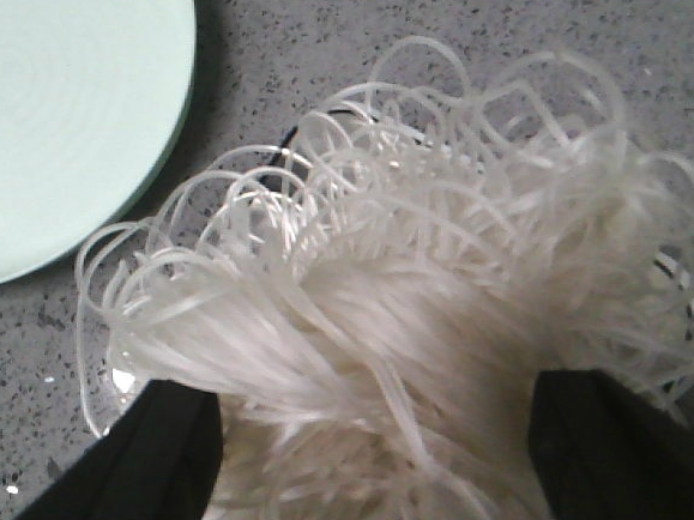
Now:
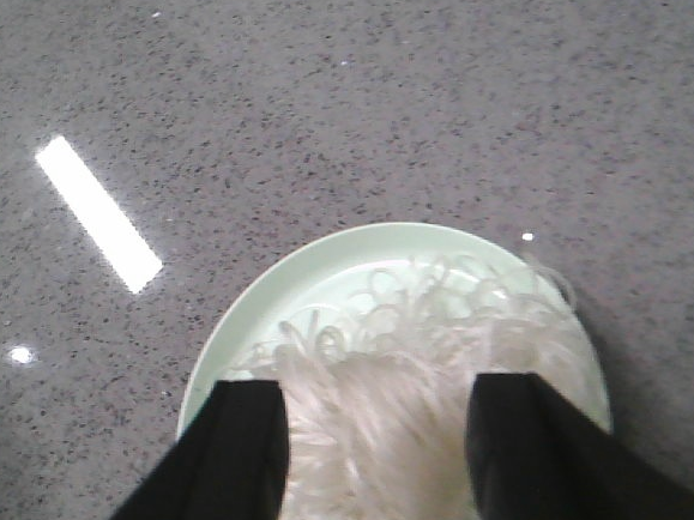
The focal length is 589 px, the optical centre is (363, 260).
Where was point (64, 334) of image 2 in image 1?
out of view
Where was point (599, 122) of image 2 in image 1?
out of view
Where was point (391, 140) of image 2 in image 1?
out of view
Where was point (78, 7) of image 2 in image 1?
out of view
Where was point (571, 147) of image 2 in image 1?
out of view
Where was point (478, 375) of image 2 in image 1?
on the gripper
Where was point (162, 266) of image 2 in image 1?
out of view
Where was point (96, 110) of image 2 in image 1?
out of view
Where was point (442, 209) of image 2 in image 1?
out of view
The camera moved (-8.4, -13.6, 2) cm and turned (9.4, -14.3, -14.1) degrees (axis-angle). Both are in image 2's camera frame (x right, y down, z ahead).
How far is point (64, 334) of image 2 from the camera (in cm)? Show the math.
Match in image 1: out of view, so can't triangulate
Estimated depth ≈ 32.9 cm
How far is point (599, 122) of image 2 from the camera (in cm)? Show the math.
Match in image 1: out of view, so can't triangulate
Estimated depth ≈ 29.7 cm
